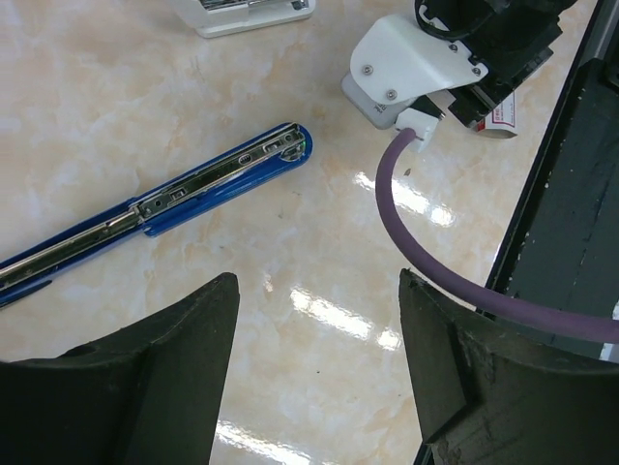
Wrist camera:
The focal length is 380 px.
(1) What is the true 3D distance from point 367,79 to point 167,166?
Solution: Best guess: 6.8 inches.
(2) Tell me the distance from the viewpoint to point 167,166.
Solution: Roughly 11.8 inches.
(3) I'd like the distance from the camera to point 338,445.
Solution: It's roughly 12.3 inches from the lens.
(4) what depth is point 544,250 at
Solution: The depth is 14.1 inches.
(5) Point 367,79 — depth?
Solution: I'd estimate 8.5 inches.
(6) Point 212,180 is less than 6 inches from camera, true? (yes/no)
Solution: No
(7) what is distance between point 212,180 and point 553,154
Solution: It comes to 12.9 inches.
